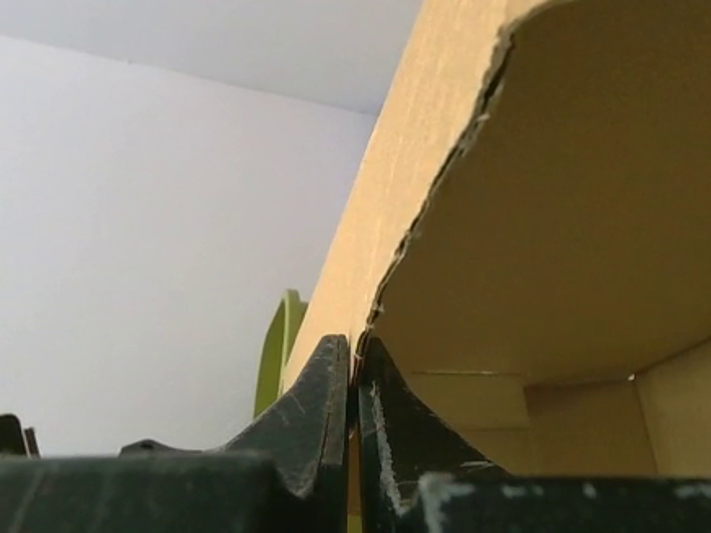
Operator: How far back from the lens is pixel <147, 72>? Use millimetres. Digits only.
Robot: 830
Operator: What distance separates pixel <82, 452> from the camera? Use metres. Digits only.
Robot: 0.707
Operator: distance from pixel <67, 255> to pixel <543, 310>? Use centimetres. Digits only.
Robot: 68.6
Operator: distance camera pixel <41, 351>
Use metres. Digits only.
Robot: 0.723
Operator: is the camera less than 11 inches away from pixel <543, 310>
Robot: Yes.
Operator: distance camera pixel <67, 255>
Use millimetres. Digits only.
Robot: 754
